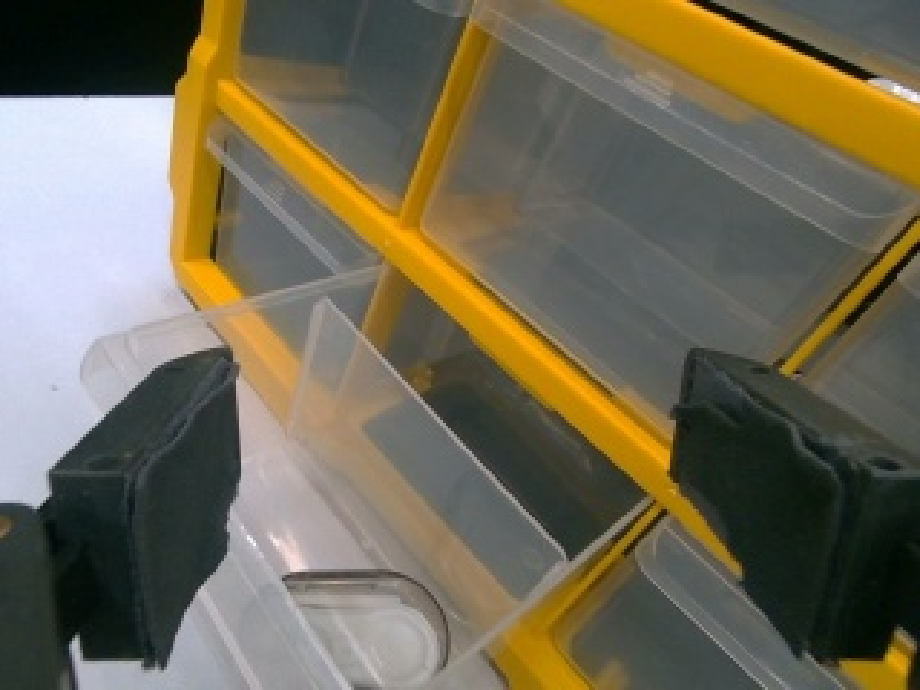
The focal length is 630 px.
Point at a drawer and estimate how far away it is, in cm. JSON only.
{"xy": [671, 228], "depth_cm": 15.6}
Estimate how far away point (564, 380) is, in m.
0.18
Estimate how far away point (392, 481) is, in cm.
21.0
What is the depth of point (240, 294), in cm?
31.5
